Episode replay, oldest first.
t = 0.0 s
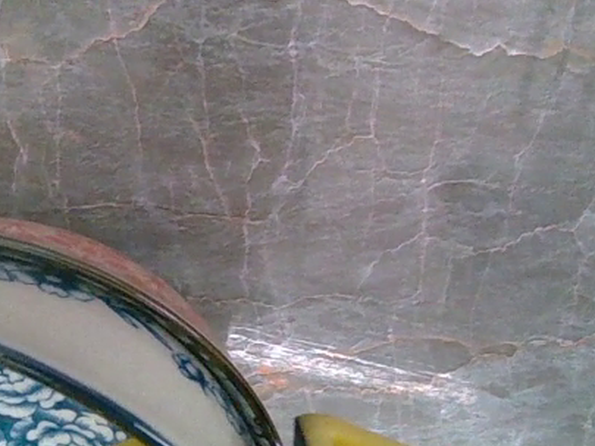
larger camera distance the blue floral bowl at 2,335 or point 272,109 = point 272,109
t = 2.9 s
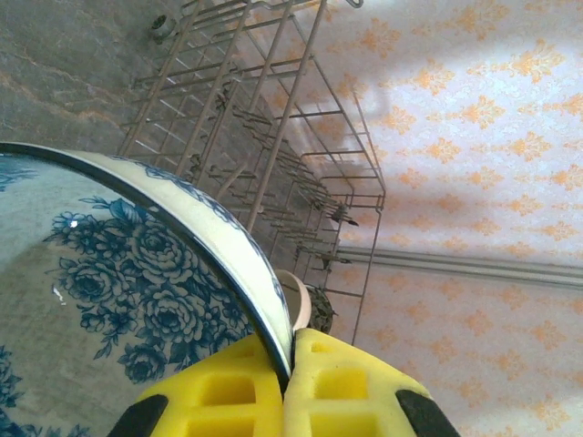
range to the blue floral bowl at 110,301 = 134 mm
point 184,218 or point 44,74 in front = point 184,218
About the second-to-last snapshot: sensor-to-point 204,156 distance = 137 mm
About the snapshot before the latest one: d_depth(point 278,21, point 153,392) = 64 mm
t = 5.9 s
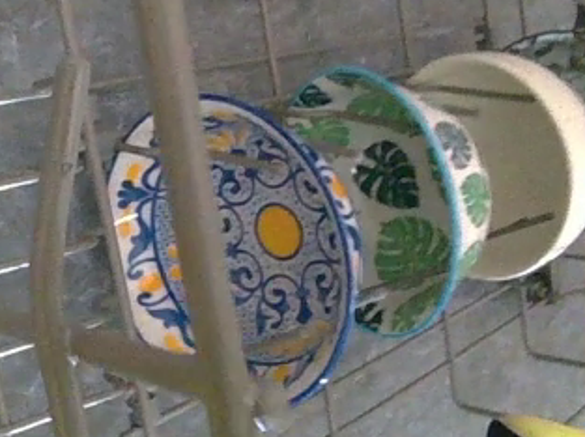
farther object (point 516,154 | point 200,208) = point 516,154
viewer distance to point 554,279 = 558 mm
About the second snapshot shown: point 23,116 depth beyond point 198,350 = 200 mm
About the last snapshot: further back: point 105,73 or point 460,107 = point 460,107
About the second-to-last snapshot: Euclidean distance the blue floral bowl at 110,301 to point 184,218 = 84 mm
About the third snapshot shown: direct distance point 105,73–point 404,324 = 175 mm
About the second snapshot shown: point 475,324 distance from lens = 764 mm
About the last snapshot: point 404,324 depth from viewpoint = 334 mm
